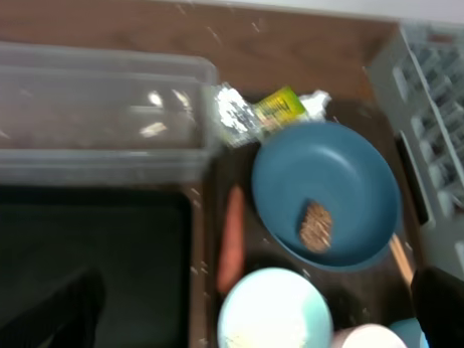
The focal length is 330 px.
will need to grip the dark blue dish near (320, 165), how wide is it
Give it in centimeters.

To fit around the dark blue dish near (320, 165), the fingers should spread 20 cm.

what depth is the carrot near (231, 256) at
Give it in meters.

The carrot near (231, 256) is at a depth of 0.37 m.

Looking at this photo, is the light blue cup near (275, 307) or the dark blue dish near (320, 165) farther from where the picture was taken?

Of the light blue cup near (275, 307) and the dark blue dish near (320, 165), the one farther from the camera is the dark blue dish.

